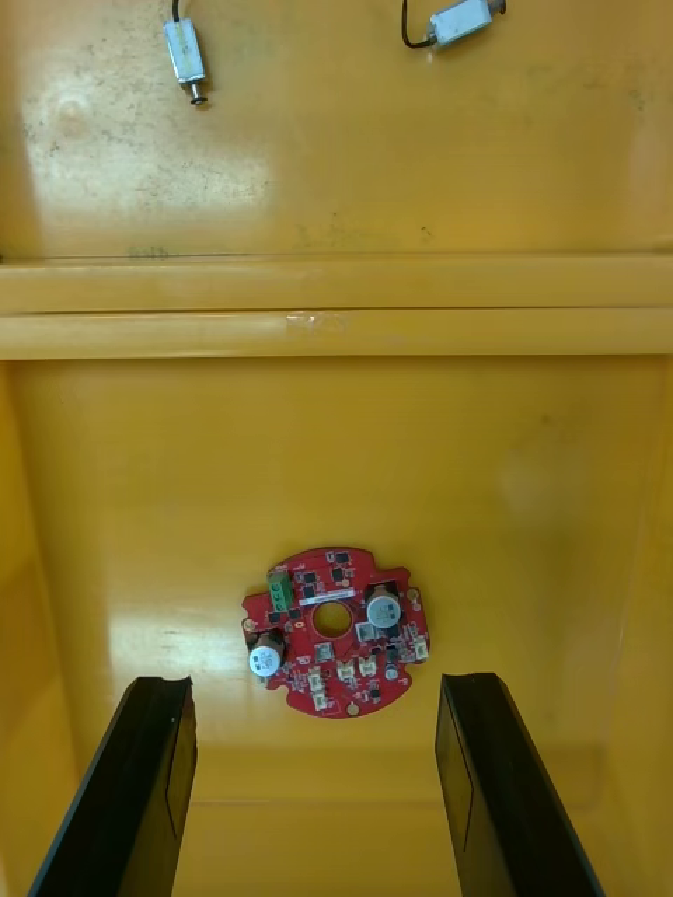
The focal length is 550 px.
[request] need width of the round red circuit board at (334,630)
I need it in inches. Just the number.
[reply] 3
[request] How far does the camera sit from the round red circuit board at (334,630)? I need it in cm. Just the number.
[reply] 28
